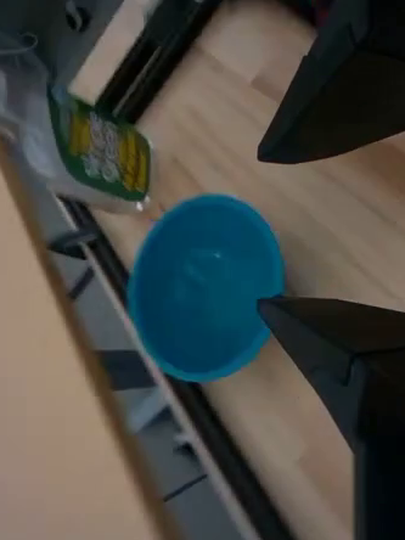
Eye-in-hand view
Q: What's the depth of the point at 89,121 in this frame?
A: Approx. 15.8in.
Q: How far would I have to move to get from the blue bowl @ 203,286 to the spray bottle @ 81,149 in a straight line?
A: Approx. 7.2in.
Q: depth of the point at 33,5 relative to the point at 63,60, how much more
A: Approx. 15.0in.
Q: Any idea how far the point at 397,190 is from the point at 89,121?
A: Approx. 11.8in.
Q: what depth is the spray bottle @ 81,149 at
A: Approx. 15.3in.
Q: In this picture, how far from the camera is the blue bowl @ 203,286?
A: Approx. 15.1in.
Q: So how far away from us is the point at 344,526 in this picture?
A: Approx. 11.7in.
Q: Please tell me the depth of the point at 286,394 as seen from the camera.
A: Approx. 13.4in.
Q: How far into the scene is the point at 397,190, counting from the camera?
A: Approx. 12.2in.
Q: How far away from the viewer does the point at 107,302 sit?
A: Approx. 19.0in.
